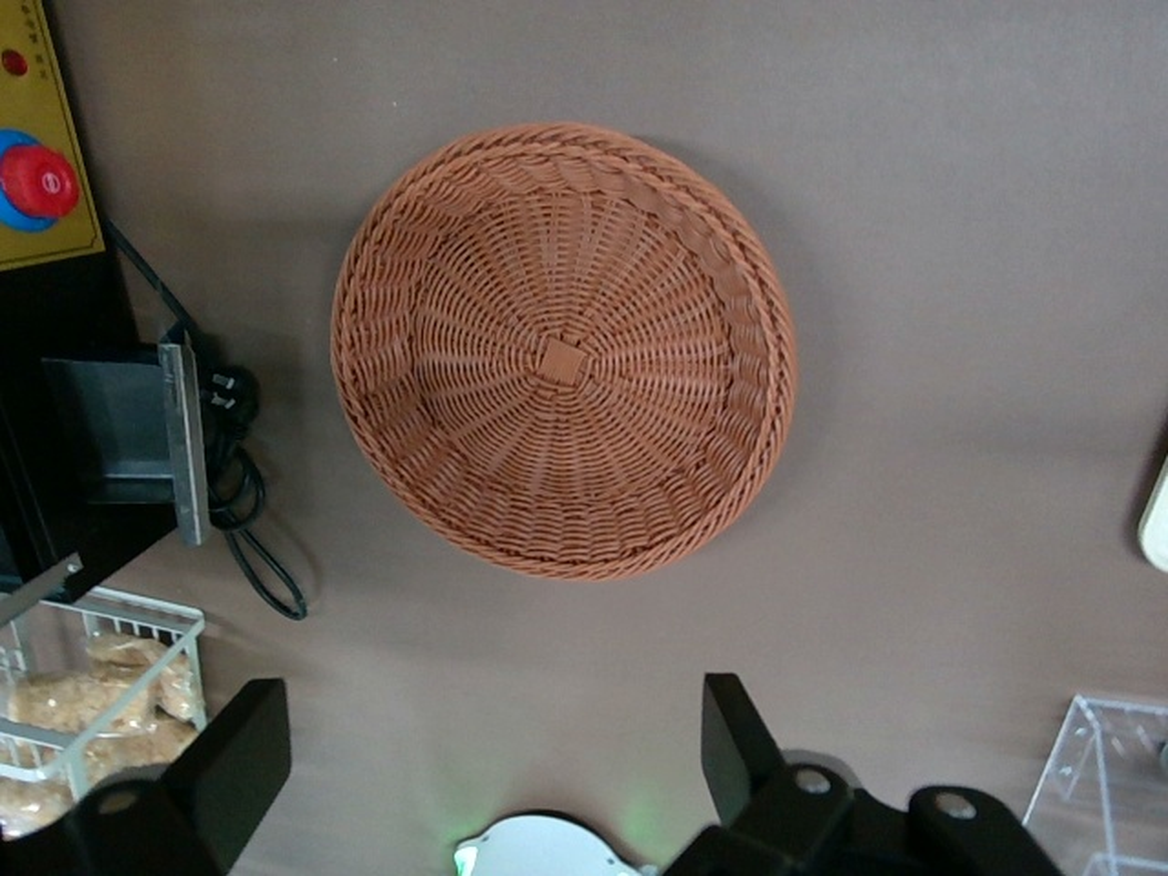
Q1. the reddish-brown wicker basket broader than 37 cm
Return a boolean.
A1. False

